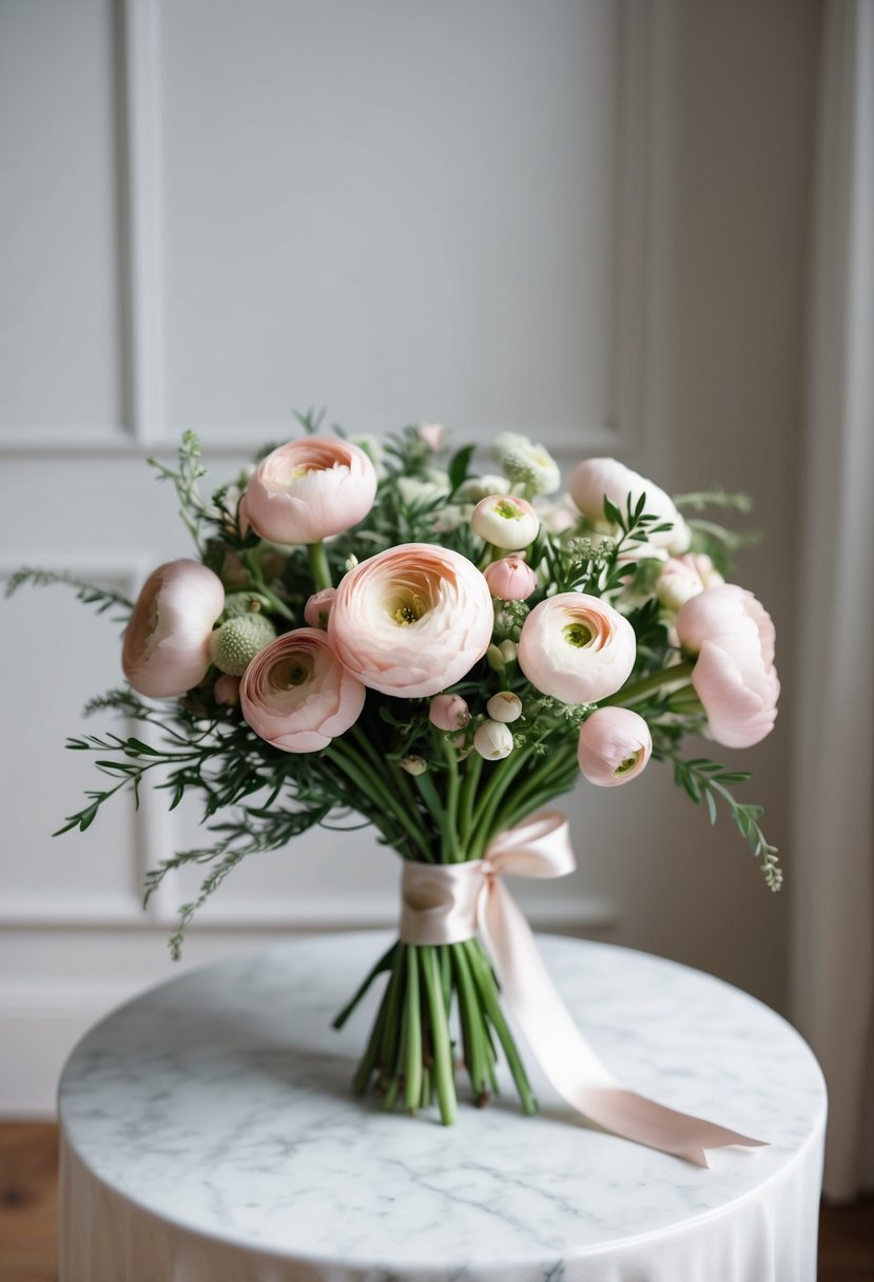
For a two-finger grasp, how wide is the greenery sprig at (742, 813) (millimeters)? Tell me briefly.
Answer: Maybe 26 millimetres.
What would you say the width of the bouquet is (millimeters)? Tell me briefly.
Answer: About 330 millimetres, judging by the image.
Confirm or deny: the green stem at (440, 1036) is wider than 20 millimetres. (yes/no)
Answer: No.
Not the length, the width: how wide is the pink ranunculus flower at (411, 619) (millimeters)? Tell me briefly.
Answer: I'd say 64 millimetres.
Q: distance between the greenery sprig at (742, 813) and the pink ranunculus flower at (411, 619) (millimeters)? Tell me briefly.
Answer: Looks like 171 millimetres.
How far away from the viewer does the bouquet sit (millimeters)? Tell me briefly.
Answer: The bouquet sits about 702 millimetres away.
Depth-wise, which is further back, the pink ranunculus flower at (411, 619) or the satin ribbon? Tell me briefly.
Answer: The satin ribbon lies farther out.
